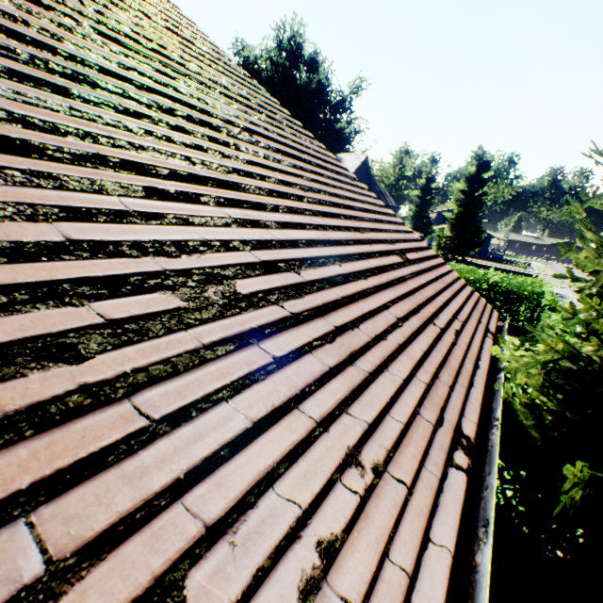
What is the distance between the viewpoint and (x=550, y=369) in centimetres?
397

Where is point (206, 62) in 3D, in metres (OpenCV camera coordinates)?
(-1.12, -2.83, 3.57)

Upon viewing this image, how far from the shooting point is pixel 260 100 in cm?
413

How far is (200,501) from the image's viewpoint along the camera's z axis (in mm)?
1005

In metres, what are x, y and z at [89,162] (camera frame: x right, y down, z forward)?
(-1.08, -0.70, 1.53)

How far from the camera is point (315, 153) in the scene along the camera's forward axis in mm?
4414

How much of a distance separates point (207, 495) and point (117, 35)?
344cm

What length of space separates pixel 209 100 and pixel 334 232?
1787mm

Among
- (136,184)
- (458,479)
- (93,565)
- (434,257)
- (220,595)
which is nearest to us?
(93,565)

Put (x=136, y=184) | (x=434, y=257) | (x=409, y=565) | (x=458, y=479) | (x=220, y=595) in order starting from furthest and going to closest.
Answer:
(x=434, y=257), (x=458, y=479), (x=136, y=184), (x=409, y=565), (x=220, y=595)

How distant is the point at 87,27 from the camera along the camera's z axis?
88.8 inches

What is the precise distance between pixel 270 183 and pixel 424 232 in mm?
65043

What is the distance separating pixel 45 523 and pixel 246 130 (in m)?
3.36

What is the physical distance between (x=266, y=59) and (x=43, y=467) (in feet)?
184

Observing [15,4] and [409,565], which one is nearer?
[409,565]

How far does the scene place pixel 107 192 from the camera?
4.91 ft

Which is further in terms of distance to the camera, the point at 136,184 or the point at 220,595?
the point at 136,184

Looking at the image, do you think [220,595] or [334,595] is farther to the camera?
[334,595]

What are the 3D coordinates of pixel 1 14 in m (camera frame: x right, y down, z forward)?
(-1.72, -1.64, 1.73)

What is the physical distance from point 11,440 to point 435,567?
1.86 metres

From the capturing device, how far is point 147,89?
7.59 ft

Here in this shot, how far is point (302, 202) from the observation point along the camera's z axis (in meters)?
3.06

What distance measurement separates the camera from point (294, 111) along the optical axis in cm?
4550
